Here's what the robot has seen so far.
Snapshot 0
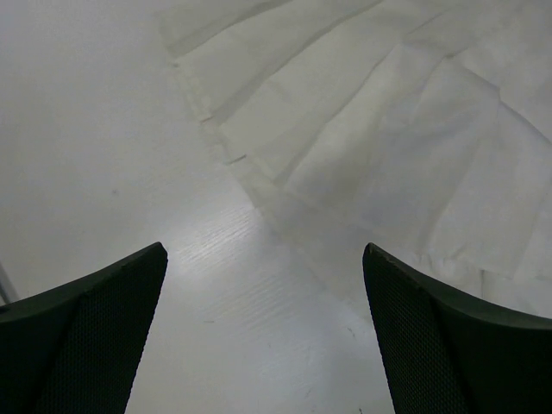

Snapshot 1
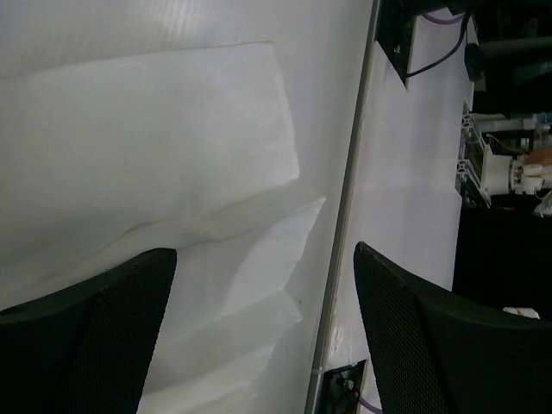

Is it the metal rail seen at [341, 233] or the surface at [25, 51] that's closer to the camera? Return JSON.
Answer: {"estimate": "surface at [25, 51]"}
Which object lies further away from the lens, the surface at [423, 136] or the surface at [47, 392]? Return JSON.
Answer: {"estimate": "surface at [423, 136]"}
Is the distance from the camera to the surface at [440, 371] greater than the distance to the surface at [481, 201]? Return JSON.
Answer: {"estimate": false}
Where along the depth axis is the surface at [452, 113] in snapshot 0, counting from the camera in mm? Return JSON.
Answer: {"estimate_mm": 325}
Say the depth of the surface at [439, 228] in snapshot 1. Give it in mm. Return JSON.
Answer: {"estimate_mm": 712}
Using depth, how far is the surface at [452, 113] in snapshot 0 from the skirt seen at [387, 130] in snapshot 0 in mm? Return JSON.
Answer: {"estimate_mm": 63}
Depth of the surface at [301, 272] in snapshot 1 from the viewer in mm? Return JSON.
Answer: {"estimate_mm": 341}
